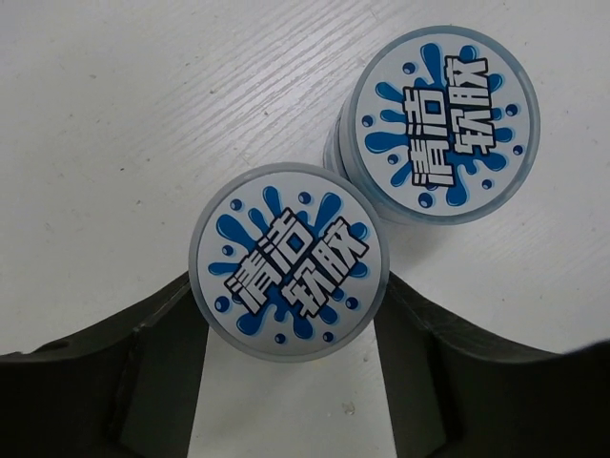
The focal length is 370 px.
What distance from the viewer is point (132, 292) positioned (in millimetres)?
182

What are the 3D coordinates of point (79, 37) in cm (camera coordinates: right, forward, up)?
(-10.7, 17.4, 9.2)

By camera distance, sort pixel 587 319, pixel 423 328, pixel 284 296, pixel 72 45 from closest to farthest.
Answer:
pixel 423 328 < pixel 284 296 < pixel 72 45 < pixel 587 319

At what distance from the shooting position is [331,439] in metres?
0.19

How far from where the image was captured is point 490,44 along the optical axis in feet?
0.39

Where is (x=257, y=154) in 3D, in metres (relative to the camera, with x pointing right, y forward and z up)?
(-0.024, 0.182, 0.039)

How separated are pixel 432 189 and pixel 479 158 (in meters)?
0.02

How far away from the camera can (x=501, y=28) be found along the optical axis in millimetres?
186

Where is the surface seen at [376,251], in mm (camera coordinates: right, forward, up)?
(22, 118, -5)

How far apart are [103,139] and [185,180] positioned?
43 mm

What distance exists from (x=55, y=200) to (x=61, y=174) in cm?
1.3

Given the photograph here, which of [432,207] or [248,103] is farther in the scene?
[248,103]

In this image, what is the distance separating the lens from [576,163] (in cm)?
19.3

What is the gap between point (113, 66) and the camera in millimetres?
175

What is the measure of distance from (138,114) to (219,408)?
0.15 meters

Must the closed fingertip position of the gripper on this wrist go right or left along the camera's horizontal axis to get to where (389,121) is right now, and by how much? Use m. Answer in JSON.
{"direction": "right", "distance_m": 0.032}

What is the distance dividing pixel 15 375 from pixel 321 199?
8.5 centimetres

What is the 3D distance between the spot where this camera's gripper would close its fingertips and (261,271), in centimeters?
3.6

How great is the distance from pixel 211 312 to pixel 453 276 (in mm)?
130

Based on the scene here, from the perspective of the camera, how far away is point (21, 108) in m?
0.17

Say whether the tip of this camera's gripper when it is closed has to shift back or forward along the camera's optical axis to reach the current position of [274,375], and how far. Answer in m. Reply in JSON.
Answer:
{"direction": "forward", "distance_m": 0.039}

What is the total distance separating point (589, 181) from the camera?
0.19 metres

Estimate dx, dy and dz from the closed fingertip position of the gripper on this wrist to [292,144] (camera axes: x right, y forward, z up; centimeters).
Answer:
(-0.2, 3.4, 6.0)

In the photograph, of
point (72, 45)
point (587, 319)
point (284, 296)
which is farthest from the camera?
point (587, 319)

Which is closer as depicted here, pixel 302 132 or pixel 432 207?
pixel 432 207

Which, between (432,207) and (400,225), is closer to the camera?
(432,207)

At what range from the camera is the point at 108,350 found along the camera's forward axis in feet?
0.23
